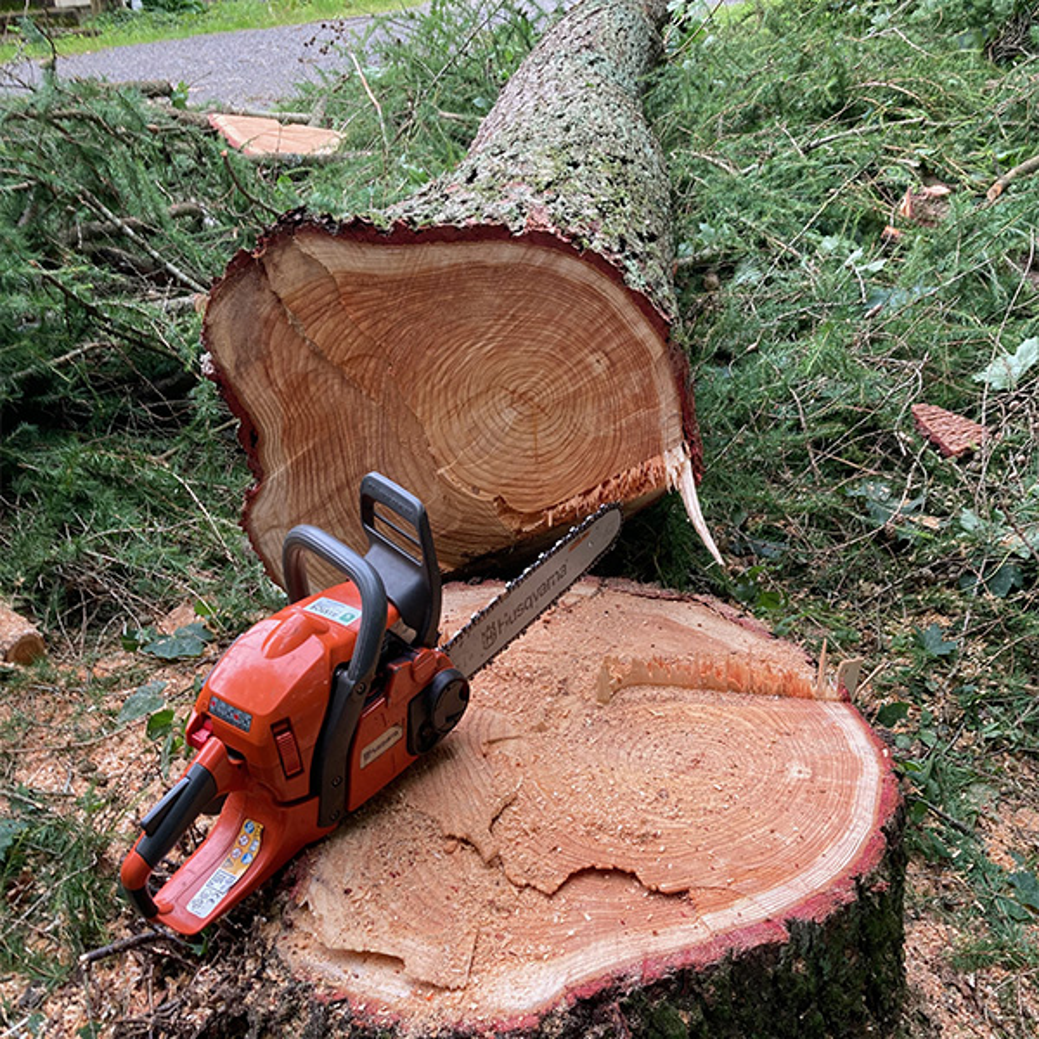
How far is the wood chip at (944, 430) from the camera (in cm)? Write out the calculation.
Edges: (911, 407), (984, 439)
Actual size ≈ 25.7 cm
Size in the image = √((984 − 911)² + (439 − 407)²) = 80 px
Focal length ≈ 910 px
Depth = focal length × actual size ÷ size in the image = 910 × 25.7 ÷ 80 = 292.3 cm
